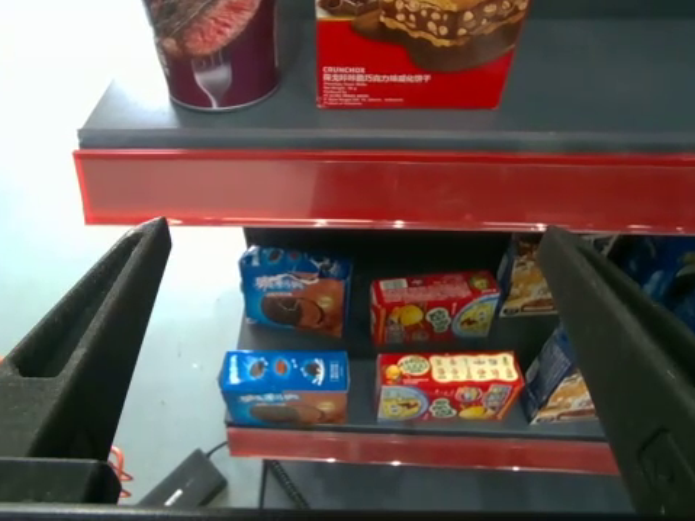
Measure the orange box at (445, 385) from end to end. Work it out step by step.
Real size ~ 15.1 cm
Edge pixels: (377, 387), (522, 384)
Apparent size = sqrt((522 - 377)**2 + (387 - 384)**2) = 145 px
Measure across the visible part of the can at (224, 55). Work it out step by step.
Real size ~ 6.0 cm
Edge pixels: (158, 55), (276, 55)
Apparent size = 276 - 158 = 118 px
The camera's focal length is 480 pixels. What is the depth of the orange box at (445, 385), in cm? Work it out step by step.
Depth = focal length * real size / apparent size = 480 * 15.1 / 145 = 50.0 cm
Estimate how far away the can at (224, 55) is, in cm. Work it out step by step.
Depth = focal length * real size / apparent size = 480 * 6.0 / 118 = 24.4 cm
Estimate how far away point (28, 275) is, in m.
1.596
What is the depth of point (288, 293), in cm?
60.9
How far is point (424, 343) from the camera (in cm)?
62.3
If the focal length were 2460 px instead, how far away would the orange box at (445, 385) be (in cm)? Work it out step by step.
Depth = focal length * real size / apparent size = 2460 * 15.1 / 145 = 256.2 cm
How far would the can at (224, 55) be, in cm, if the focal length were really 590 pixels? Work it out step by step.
Depth = focal length * real size / apparent size = 590 * 6.0 / 118 = 30.0 cm
